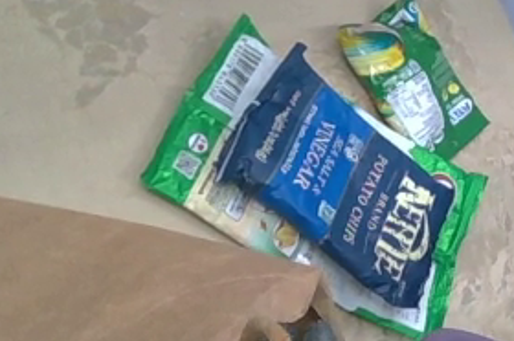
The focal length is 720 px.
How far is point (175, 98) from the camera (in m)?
0.597
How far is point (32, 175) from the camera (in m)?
0.511
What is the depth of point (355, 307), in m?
0.614
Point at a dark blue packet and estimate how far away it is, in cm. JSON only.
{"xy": [301, 149], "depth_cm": 59.2}
